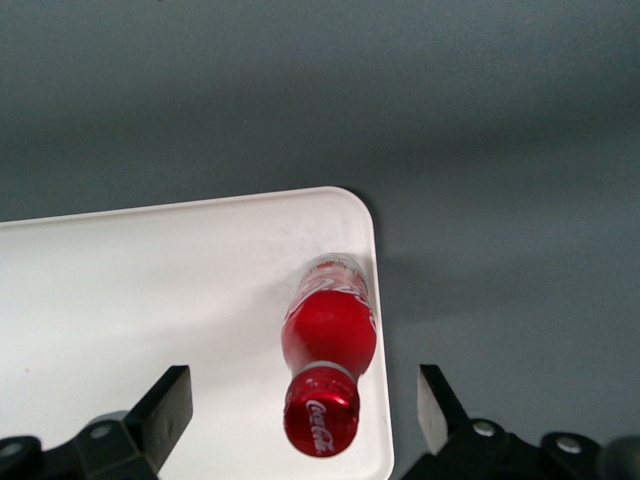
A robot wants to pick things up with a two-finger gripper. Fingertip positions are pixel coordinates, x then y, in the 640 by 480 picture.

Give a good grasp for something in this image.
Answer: [[266, 381], [379, 385]]

